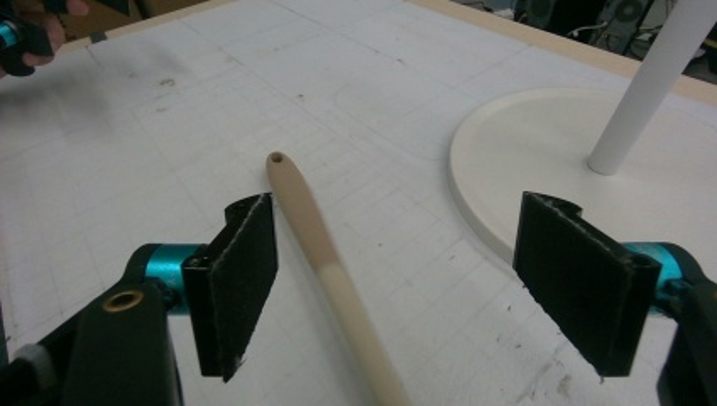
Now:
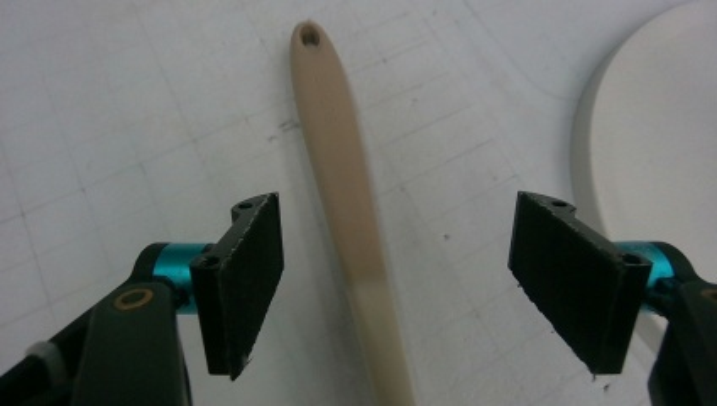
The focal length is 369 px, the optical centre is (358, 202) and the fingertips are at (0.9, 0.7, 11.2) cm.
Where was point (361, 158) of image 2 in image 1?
[316, 211]
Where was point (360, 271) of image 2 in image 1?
[323, 259]
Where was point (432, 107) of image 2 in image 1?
[357, 180]
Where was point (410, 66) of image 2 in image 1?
[340, 163]
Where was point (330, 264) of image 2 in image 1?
[306, 275]
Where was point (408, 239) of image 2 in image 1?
[355, 250]
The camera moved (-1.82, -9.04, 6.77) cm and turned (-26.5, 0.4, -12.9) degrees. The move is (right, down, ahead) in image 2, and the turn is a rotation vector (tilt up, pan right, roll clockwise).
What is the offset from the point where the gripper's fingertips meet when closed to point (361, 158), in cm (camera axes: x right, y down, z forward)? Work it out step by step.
Same point in image 1: (316, 211)
Lens distortion: small
With the camera's turn undone = (316, 211) rotated by (26.5, -0.4, 12.9) degrees = (328, 19)
Parallax in y = 19 - 158 = -139 px
Pixels from centre = 19 - 202 = -183 px
Depth = (focal length * move down - pixels from centre * move ahead) / parallax = (369 * (-9.04) - (-183) * 6.77) / (-139) = (-3335.76 - (-1238.91)) / (-139) = -2096.85 / (-139) = 15.1 cm
Right of the camera = (x - centre x) * depth / focal length = (361 - 358) * 15.1 / 369 = 0.1 cm
Down from the camera = (y - centre y) * depth / focal length = (158 - 202) * 15.1 / 369 = -1.8 cm
Offset = (right, down, depth) - fingertips = (0.1, -1.8, 15.1) - (0.9, 0.7, 11.2) = (-0.8, -2.5, 3.9) cm
Would closing now pinch that exact spot? no
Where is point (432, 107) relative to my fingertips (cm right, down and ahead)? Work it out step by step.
Same point in image 1: (357, 180)
Lens distortion: small
With the camera's turn undone = (357, 180) rotated by (26.5, -0.4, 12.9) degrees = (381, -8)
Parallax in y = -8 - 107 = -115 px
Pixels from centre = -8 - 202 = -210 px
Depth = (focal length * move down - pixels from centre * move ahead) / parallax = (369 * (-9.04) - (-210) * 6.77) / (-115) = (-3335.76 - (-1421.7)) / (-115) = -1914.06 / (-115) = 16.6 cm
Right of the camera = (x - centre x) * depth / focal length = (432 - 358) * 16.6 / 369 = 3.3 cm
Down from the camera = (y - centre y) * depth / focal length = (107 - 202) * 16.6 / 369 = -4.3 cm
Offset = (right, down, depth) - fingertips = (3.3, -4.3, 16.6) - (0.9, 0.7, 11.2) = (2.4, -5.0, 5.4) cm
Would closing now pinch that exact spot? no
